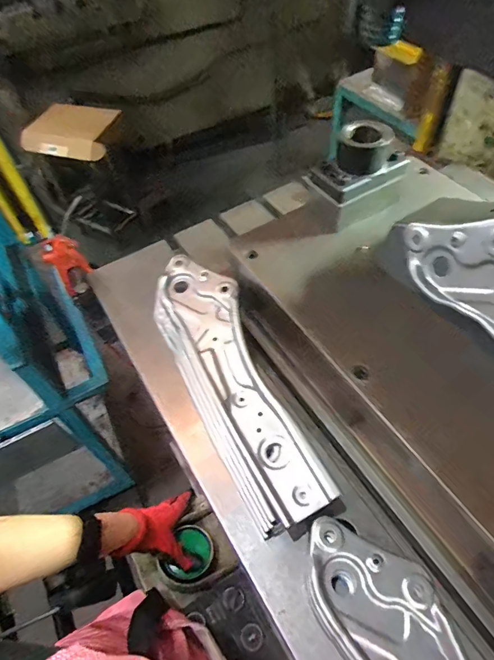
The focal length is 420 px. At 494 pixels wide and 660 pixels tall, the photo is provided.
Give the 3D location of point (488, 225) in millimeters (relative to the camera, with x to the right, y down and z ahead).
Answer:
(262, -113, 451)

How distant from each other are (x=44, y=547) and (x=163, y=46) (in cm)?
242.3

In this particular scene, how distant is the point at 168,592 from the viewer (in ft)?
1.963

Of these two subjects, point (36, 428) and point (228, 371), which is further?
point (36, 428)

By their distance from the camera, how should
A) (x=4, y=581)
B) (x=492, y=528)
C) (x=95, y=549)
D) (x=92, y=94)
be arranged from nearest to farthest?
(x=4, y=581), (x=95, y=549), (x=492, y=528), (x=92, y=94)

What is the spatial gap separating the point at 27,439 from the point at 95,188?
2136mm

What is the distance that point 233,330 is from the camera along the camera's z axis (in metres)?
0.613

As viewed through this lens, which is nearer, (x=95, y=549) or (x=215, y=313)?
(x=95, y=549)

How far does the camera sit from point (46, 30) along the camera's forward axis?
162.1 centimetres

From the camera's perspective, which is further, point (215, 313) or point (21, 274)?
point (21, 274)

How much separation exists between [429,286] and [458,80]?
2.032ft

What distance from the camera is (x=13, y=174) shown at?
1.253 meters

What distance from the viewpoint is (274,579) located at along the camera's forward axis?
492mm

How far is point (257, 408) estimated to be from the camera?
0.546 m

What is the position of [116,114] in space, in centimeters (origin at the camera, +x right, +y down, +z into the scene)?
(-66.3, -109.3, 210.9)

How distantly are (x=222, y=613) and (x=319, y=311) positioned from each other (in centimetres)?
44.6

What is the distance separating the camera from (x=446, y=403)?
2.043ft

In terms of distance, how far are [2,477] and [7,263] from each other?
671mm

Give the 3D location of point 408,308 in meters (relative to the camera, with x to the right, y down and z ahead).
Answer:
(0.242, -0.032, 0.623)

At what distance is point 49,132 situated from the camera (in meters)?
1.908

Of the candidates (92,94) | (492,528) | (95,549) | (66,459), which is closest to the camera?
(95,549)

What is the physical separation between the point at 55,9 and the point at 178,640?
2174 mm

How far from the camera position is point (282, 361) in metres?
0.650
